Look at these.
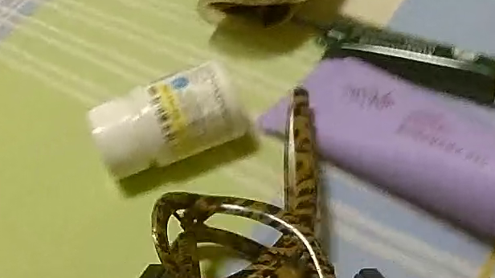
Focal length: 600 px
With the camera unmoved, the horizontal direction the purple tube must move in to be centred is left.
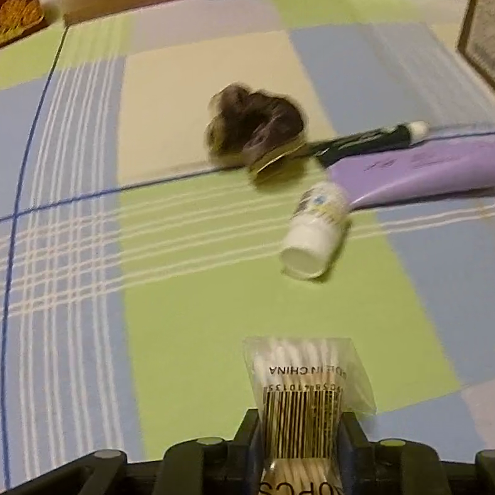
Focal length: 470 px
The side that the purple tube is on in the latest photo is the right.
